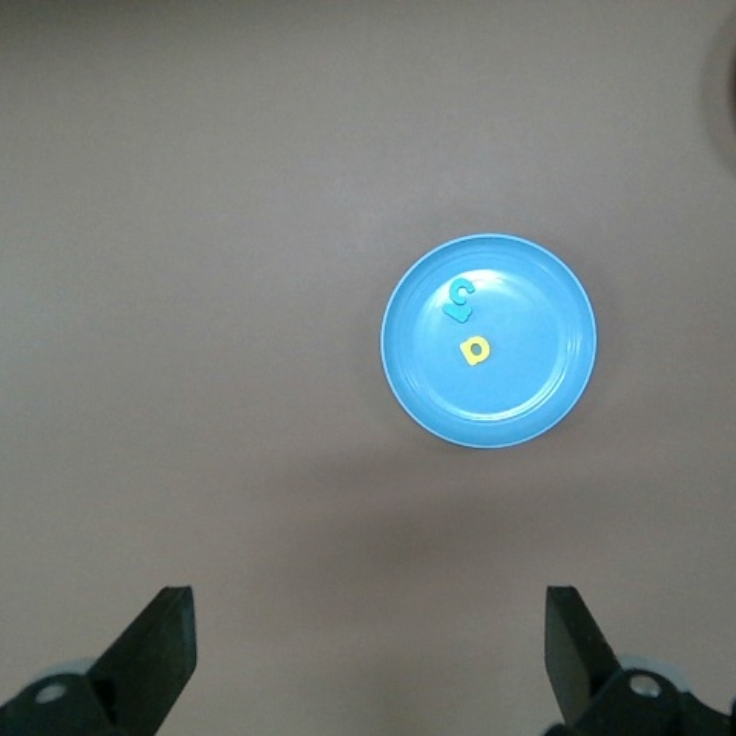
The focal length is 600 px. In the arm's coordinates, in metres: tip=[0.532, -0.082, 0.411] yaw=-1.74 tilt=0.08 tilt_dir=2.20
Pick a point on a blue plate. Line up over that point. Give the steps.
Blue plate: at (488, 330)
Spot straight below the gripper: (423, 378)
Offset right in the picture ≈ 0.062 m
Offset up in the picture ≈ 0.044 m
Picture right, in the arm's axes = (cos(yaw), sin(yaw)) = (cos(-1.74), sin(-1.74)) = (-0.168, -0.986)
Picture up, in the arm's axes = (-sin(yaw), cos(yaw)) = (0.986, -0.168)
Move = offset right · picture right + offset up · picture up = 0.062 · (-0.168, -0.986) + 0.044 · (0.986, -0.168) = (0.033, -0.069) m
Target = tip + move = (0.532, -0.082) + (0.033, -0.069) = (0.565, -0.151) m
Distance to move = √(0.033² + (-0.069)²) = 0.076 m
Lined up to begin with (within 0.02 m)? 0.076 ≥ 0.02, so no
